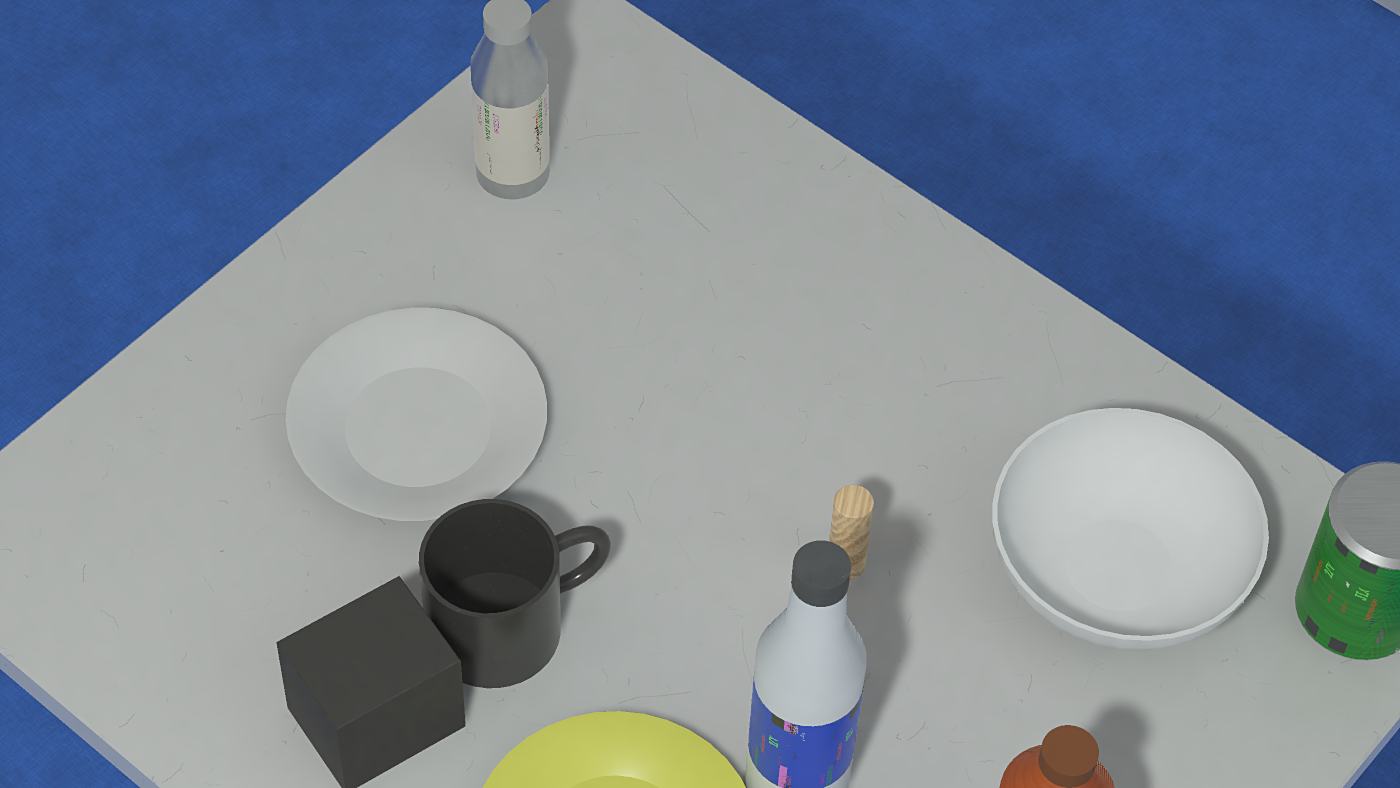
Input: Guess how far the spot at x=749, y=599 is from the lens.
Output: About 1.79 meters.
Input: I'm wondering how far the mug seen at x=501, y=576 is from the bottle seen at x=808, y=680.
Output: About 0.28 meters.
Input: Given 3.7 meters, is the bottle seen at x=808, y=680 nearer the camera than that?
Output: Yep.
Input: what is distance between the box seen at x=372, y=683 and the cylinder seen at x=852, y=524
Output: About 0.30 meters.
